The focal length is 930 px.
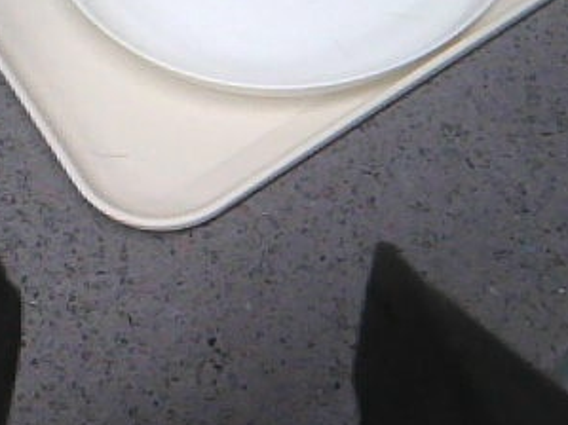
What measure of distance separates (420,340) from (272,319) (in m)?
0.196

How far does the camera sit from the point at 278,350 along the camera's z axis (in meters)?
0.295

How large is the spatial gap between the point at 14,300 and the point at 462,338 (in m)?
0.057

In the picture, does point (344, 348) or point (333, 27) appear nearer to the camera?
point (344, 348)

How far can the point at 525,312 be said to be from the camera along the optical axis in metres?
0.303

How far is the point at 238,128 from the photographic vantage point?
32.2cm

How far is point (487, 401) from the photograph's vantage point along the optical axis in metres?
0.090

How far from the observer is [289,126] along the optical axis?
32.2 cm

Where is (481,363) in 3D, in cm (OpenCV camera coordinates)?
(1.9, 1.5, 9.7)

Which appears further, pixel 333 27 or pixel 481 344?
pixel 333 27

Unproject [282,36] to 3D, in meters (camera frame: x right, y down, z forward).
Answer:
(0.000, -0.063, 0.334)

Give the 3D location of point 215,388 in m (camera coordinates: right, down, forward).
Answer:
(-0.021, 0.053, 0.291)

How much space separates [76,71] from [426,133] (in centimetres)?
12.6

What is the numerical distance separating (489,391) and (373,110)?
23.9 centimetres

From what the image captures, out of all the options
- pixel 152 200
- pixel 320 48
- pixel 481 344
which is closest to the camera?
pixel 481 344

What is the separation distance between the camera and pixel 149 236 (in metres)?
0.308

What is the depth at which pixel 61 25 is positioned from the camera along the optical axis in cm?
33.7

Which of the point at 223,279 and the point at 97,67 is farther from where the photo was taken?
the point at 97,67

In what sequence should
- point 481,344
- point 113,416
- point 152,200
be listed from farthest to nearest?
point 152,200 → point 113,416 → point 481,344

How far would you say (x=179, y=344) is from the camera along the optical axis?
0.295 meters

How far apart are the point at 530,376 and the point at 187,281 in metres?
0.215

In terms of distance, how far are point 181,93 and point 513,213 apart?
11.9 cm

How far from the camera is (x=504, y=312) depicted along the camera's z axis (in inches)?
11.91
